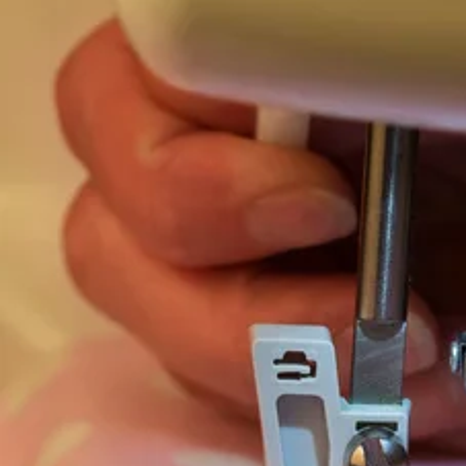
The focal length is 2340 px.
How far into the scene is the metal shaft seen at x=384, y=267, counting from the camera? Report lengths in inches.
13.5
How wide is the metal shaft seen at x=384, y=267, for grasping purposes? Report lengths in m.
0.007
